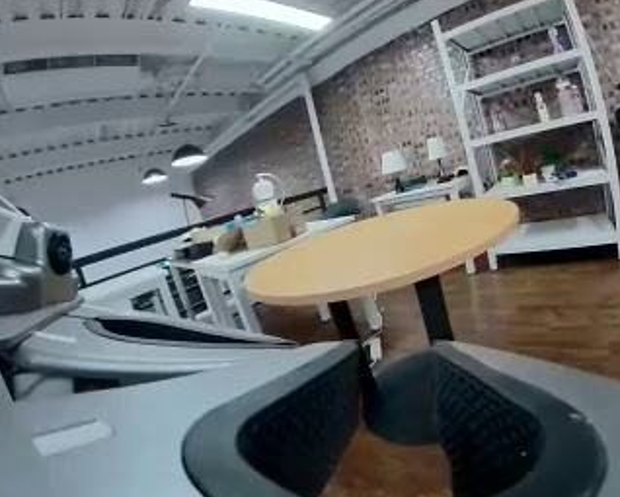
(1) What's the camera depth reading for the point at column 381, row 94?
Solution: Along the camera's viewing axis, the point at column 381, row 94 is 2.89 m out.
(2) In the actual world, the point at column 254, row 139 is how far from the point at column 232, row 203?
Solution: The estimated distance from the point at column 232, row 203 to the point at column 254, row 139 is 1.75 m.
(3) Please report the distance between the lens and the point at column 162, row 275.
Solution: Measured from the camera, the point at column 162, row 275 is 1.73 m away.
